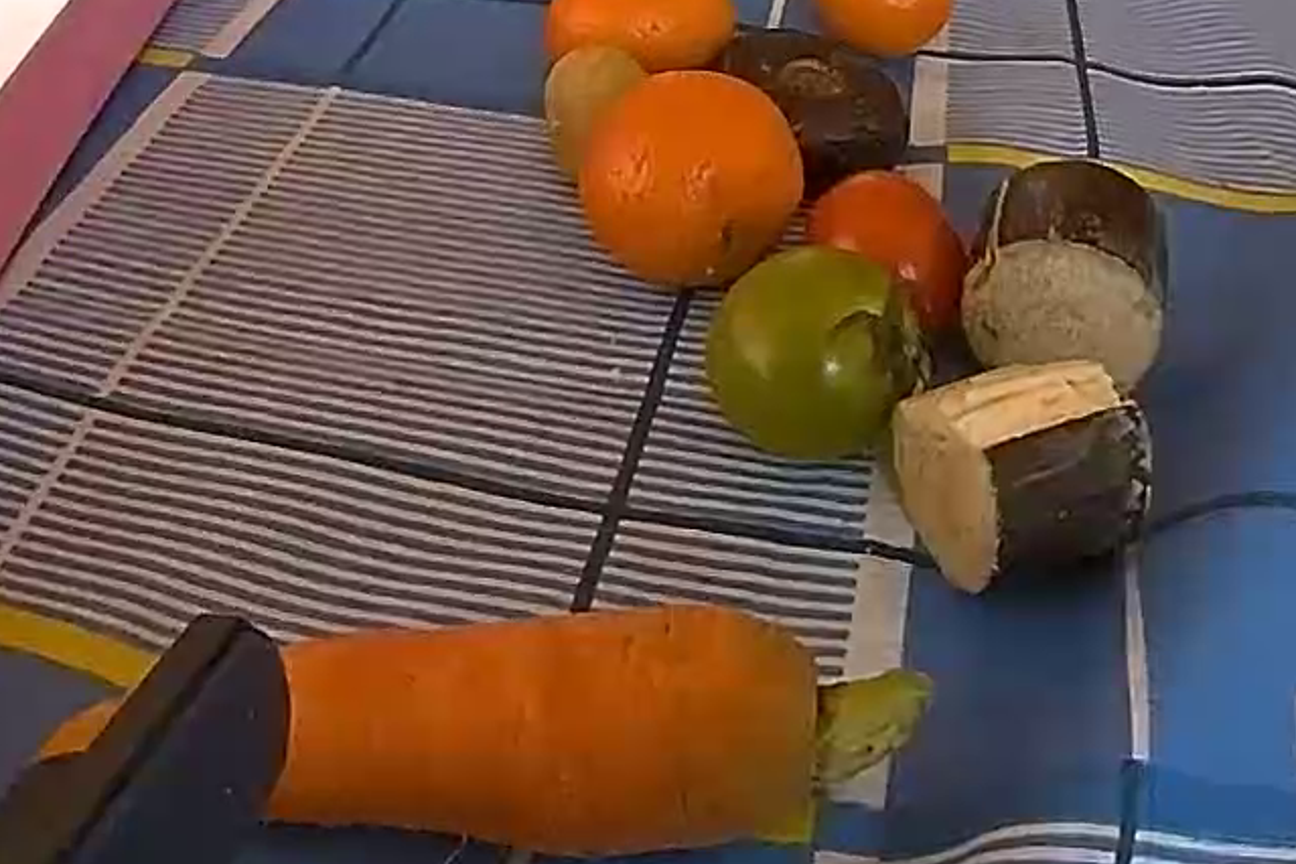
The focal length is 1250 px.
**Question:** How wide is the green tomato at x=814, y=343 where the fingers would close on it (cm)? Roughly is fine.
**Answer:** The width of the green tomato at x=814, y=343 is 3cm.

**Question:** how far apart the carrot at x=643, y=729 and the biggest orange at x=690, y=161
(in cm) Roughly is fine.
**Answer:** The carrot at x=643, y=729 and the biggest orange at x=690, y=161 sit about 11cm from each other.

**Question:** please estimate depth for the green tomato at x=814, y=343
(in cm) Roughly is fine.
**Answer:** Along the camera's viewing axis, the green tomato at x=814, y=343 is 19cm out.

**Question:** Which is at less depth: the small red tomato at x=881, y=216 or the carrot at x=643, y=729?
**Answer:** Of the small red tomato at x=881, y=216 and the carrot at x=643, y=729, the camera is closer to the carrot.

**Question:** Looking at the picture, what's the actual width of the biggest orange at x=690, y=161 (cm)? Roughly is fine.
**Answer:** A grasp on the biggest orange at x=690, y=161 requires a jaw opening of about 4cm.

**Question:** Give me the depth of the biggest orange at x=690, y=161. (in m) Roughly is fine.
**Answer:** In camera coordinates, the biggest orange at x=690, y=161 has a depth of 0.22m.

